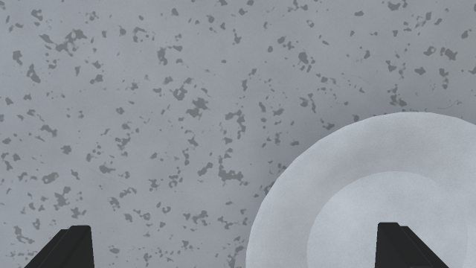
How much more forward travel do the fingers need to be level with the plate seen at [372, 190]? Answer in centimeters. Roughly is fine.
12 cm
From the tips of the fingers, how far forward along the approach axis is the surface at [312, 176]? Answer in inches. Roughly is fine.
4 in
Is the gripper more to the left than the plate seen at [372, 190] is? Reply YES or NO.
YES
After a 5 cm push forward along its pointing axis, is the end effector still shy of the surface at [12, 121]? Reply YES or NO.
YES
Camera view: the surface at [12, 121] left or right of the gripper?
left
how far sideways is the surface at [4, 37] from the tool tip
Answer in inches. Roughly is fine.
5 in to the left
